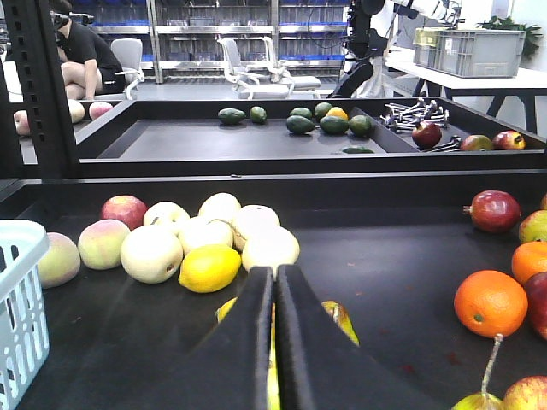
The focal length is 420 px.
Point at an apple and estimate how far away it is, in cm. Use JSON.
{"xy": [150, 252], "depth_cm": 59.0}
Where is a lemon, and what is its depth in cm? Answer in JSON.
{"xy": [209, 268], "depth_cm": 57.7}
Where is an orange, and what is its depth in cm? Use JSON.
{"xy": [491, 301], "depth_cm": 48.5}
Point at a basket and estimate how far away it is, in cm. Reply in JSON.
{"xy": [23, 238], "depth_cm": 45.9}
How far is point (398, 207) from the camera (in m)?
0.861
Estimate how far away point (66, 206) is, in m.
0.830
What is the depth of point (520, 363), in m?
0.475
